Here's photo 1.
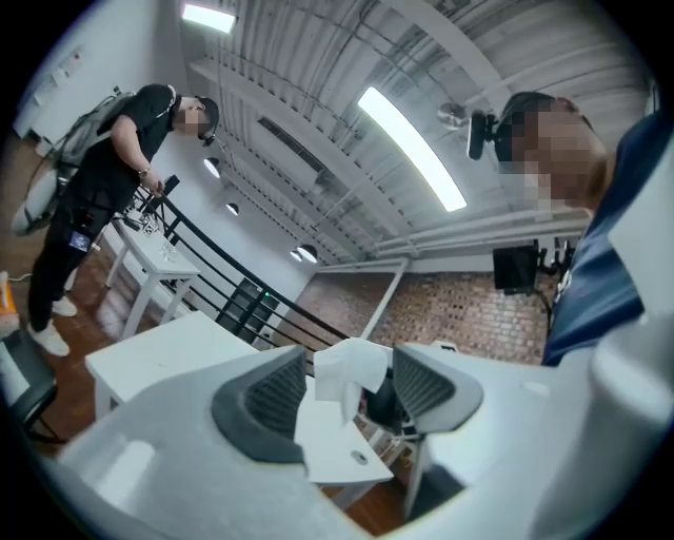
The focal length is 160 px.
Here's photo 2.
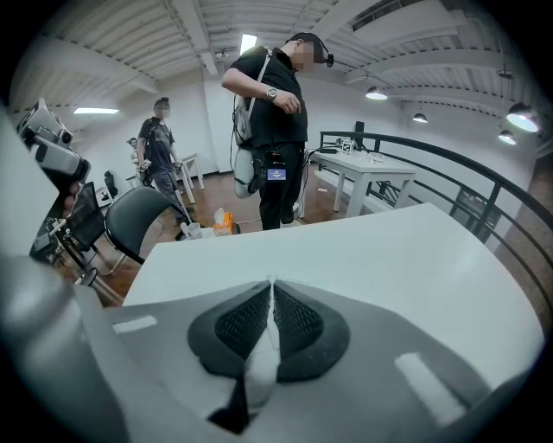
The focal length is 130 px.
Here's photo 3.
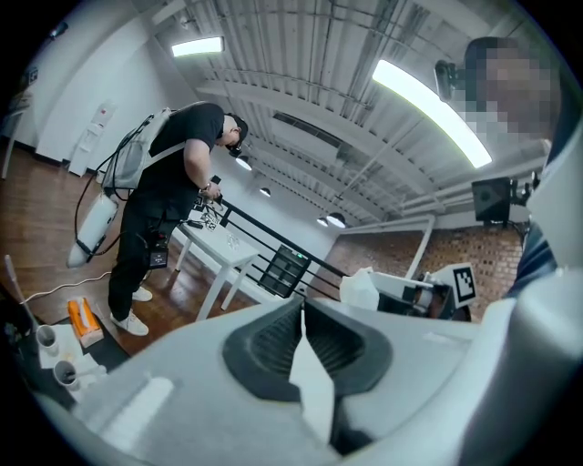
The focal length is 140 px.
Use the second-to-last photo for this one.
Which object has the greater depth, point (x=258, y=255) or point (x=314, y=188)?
Point (x=314, y=188).
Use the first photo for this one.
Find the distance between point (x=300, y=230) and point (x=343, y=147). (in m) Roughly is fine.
About 3.2 m.
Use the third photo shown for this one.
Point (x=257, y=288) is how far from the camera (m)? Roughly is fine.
About 1.7 m.
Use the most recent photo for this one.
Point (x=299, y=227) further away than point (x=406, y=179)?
Yes.
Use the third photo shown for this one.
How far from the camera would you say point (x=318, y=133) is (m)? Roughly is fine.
About 2.0 m.
